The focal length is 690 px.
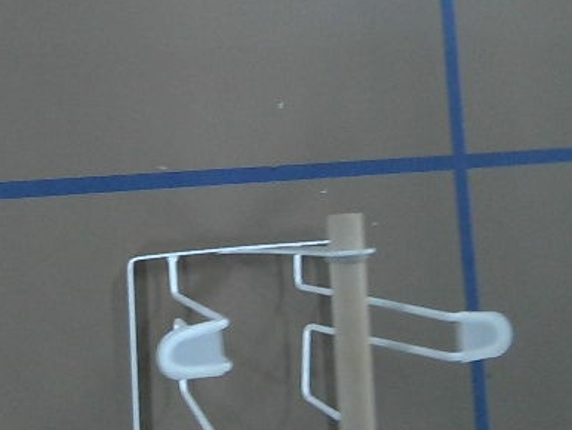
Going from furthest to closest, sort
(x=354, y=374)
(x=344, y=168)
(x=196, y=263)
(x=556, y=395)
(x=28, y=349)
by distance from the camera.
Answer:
1. (x=556, y=395)
2. (x=344, y=168)
3. (x=196, y=263)
4. (x=28, y=349)
5. (x=354, y=374)

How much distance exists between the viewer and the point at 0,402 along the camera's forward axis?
38.6 cm

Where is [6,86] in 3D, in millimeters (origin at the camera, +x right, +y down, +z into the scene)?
(-166, -76, 396)

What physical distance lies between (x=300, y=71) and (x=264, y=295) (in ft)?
0.486

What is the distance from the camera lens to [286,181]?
447mm

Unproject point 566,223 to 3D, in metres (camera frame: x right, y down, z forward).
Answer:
(0.199, 0.005, 0.510)

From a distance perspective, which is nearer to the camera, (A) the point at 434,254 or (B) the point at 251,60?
(B) the point at 251,60

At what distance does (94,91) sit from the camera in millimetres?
411

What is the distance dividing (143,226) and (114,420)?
0.117m

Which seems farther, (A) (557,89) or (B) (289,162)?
(A) (557,89)

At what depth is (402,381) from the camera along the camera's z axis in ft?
1.524

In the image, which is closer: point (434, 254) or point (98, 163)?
point (98, 163)

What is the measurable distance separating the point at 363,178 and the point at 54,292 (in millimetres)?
212

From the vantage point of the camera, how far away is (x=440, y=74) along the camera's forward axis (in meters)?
0.486

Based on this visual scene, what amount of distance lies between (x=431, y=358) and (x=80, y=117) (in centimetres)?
27.7

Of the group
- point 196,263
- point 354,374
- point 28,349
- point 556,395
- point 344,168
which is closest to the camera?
point 354,374

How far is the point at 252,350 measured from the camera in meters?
0.433

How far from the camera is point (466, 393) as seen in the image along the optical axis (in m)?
0.479

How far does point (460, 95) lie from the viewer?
1.606 ft

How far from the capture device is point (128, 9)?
1.379ft

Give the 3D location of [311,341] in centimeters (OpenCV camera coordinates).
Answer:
(1.6, 8.1, 44.4)

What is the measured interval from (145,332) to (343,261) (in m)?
0.189

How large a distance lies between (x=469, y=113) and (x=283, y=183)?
14.5 centimetres
